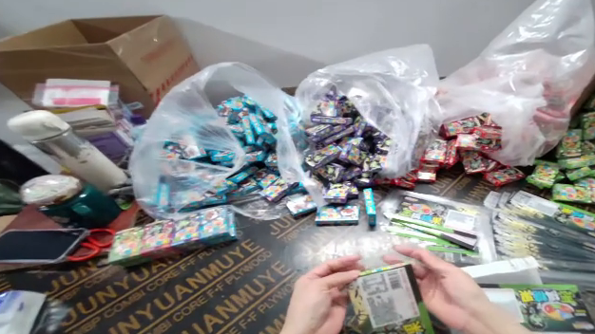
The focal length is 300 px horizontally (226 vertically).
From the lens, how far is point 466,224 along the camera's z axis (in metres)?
0.508

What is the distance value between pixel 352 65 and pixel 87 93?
23.76 inches

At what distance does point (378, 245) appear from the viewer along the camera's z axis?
526 millimetres

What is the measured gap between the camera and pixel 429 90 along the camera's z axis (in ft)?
1.935

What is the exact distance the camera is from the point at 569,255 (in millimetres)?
409

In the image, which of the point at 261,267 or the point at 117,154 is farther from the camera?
the point at 117,154

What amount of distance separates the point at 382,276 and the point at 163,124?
490 millimetres

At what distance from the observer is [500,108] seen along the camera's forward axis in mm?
473

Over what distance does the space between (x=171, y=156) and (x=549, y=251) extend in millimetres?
788

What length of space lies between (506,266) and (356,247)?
0.254 m

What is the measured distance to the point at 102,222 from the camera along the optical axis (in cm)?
68.7

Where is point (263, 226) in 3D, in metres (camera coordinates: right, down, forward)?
(-0.058, 0.158, 0.624)

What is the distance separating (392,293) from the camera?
341mm

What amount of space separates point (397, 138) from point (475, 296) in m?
0.402

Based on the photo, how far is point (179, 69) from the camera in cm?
103.5

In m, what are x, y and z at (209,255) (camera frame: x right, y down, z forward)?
(-0.147, 0.212, 0.589)

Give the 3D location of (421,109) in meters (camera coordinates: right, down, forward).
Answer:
(0.259, -0.162, 0.584)

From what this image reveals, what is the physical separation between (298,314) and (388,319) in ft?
0.408

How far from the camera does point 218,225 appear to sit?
606mm
